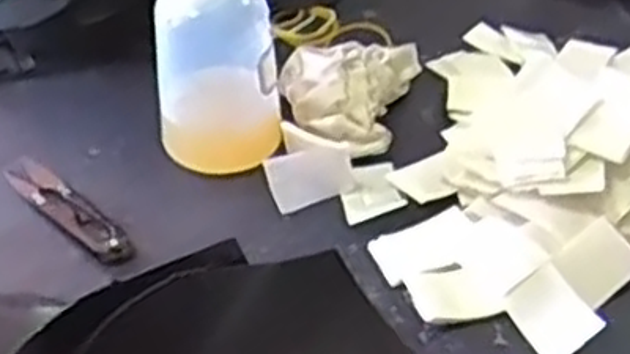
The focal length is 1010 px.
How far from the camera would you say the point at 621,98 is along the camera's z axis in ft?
1.658

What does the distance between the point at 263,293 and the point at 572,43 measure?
1.058 ft

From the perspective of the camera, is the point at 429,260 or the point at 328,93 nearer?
the point at 429,260

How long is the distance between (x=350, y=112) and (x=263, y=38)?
2.47 inches

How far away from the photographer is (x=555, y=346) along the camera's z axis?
1.460 ft

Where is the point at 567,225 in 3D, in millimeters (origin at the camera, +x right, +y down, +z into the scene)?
(123, 24, 484)

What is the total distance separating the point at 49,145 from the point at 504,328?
273 millimetres

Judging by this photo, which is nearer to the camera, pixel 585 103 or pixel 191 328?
pixel 191 328

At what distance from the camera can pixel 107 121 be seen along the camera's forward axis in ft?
1.920

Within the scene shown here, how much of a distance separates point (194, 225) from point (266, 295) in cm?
11.4

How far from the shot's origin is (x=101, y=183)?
0.541m

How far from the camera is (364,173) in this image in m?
0.547

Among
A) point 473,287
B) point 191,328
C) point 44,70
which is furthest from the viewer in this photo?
point 44,70

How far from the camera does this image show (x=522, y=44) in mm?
632

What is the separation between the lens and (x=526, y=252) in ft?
1.570

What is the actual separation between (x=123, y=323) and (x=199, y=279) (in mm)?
35

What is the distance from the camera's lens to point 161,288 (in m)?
0.392

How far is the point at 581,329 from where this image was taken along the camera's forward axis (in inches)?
17.48

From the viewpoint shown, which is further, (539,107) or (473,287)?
(539,107)

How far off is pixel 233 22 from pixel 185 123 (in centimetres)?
5.9

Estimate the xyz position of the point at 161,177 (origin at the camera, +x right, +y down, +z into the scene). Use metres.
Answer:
(-0.082, 0.000, 0.546)

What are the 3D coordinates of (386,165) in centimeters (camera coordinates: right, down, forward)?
(3.9, -0.6, 54.8)

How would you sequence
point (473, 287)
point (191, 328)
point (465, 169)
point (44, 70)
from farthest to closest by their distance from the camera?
1. point (44, 70)
2. point (465, 169)
3. point (473, 287)
4. point (191, 328)
